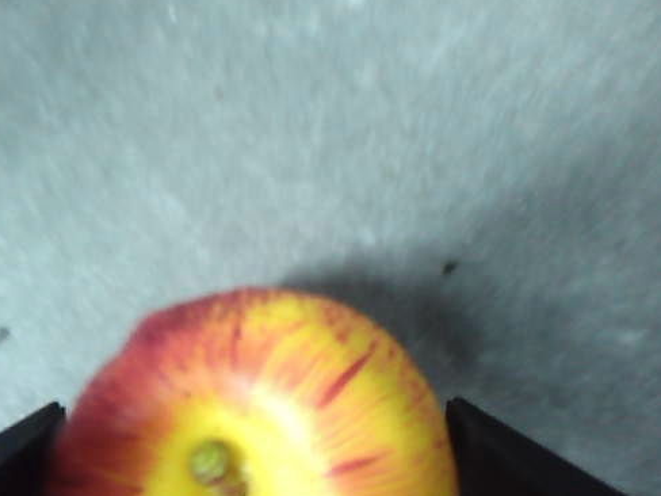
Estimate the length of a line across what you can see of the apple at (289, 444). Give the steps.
Real span ≈ 6.3 cm
Endpoints: (56, 444), (449, 444)
Span in the image = 449 - 56 = 393 px
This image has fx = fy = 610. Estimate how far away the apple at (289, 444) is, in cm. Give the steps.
Depth = focal length · real span / span in the image = 610 · 6.3 / 393 = 9.8 cm
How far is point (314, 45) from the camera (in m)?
0.161
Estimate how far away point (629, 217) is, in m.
0.142
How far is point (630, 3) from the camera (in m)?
0.148
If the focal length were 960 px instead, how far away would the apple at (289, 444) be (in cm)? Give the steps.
Depth = focal length · real span / span in the image = 960 · 6.3 / 393 = 15.4 cm
